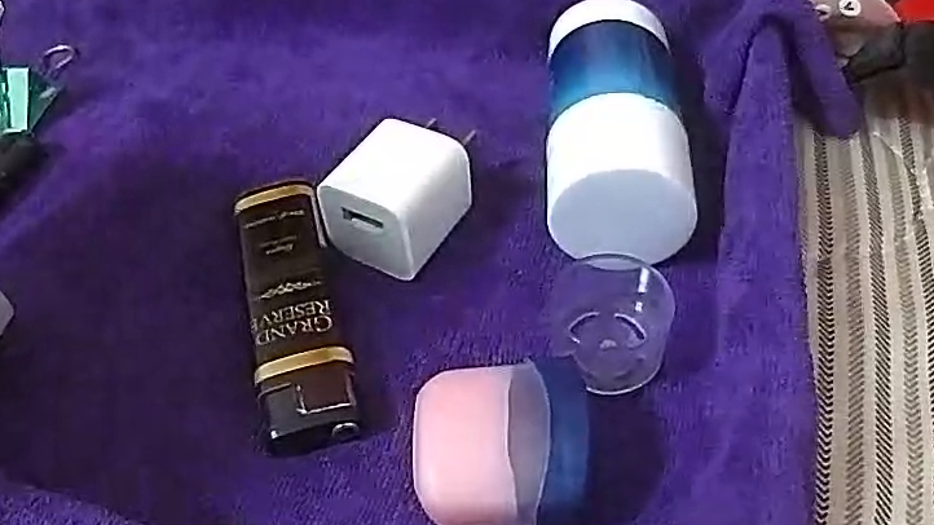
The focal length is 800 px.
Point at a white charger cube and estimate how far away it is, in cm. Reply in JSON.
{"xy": [395, 195], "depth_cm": 18.2}
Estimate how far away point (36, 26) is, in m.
0.28
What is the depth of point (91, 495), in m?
0.17
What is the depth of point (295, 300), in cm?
18.5
